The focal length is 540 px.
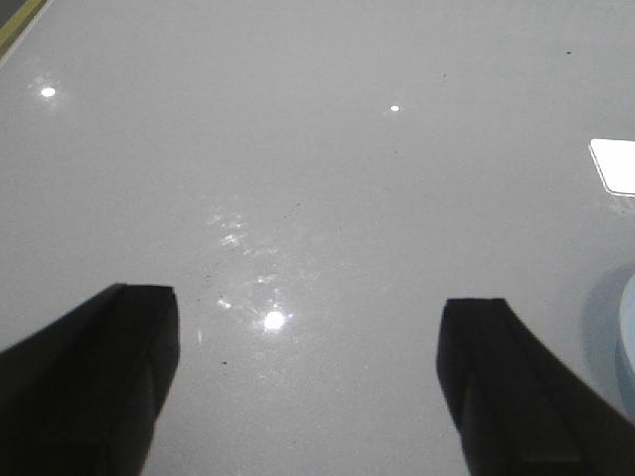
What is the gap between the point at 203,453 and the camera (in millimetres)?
328

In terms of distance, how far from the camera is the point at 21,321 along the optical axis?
37.6 centimetres

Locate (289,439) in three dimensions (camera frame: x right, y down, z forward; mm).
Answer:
(-17, 120, 336)

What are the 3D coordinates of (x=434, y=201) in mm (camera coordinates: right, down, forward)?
(101, -32, 466)

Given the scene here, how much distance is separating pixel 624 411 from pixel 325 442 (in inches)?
7.61

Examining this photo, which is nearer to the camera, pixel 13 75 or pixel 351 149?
pixel 351 149

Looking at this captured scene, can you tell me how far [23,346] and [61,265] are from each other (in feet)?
1.16

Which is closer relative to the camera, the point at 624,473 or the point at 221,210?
the point at 624,473

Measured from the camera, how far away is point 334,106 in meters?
0.55

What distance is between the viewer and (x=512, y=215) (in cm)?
45.9

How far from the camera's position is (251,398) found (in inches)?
13.79

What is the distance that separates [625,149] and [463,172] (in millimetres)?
168

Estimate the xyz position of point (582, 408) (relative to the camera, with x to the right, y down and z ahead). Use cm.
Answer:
(3.8, 2.4, 8.0)

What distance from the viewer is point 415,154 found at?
0.50 meters

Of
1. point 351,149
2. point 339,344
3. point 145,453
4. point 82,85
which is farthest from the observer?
point 82,85

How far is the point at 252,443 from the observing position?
0.33m

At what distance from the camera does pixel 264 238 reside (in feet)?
1.42

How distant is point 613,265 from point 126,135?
0.43m

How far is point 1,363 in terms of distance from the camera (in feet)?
0.26

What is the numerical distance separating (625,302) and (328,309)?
0.21 metres

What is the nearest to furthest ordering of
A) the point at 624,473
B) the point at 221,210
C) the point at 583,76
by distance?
the point at 624,473 < the point at 221,210 < the point at 583,76

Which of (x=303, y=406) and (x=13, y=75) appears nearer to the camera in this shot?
(x=303, y=406)

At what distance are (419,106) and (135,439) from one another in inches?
20.14
